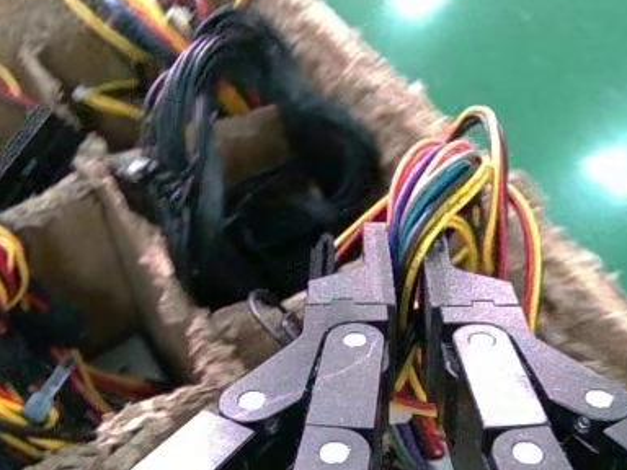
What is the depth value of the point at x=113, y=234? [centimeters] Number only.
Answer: 26.4
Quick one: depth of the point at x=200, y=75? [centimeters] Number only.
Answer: 22.9
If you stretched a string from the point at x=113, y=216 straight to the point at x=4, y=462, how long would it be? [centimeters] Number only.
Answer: 9.1
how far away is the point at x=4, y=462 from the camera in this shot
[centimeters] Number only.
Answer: 19.8
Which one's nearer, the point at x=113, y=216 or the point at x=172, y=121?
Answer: point at x=172, y=121
